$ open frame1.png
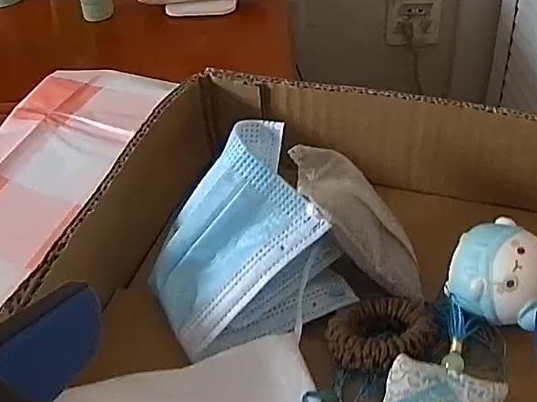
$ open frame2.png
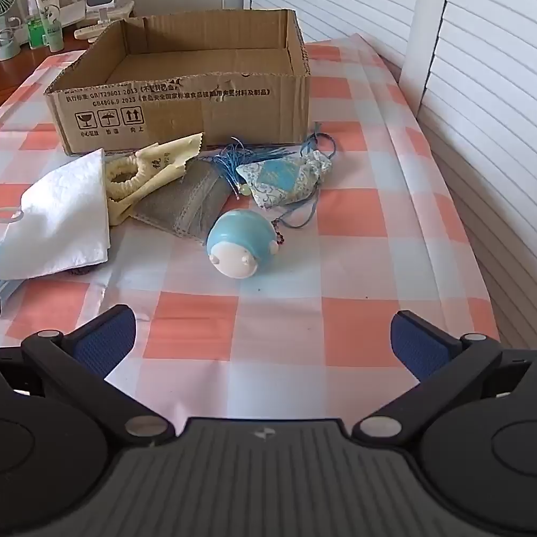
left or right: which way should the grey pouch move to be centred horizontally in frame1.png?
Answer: left
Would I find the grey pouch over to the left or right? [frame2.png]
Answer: left
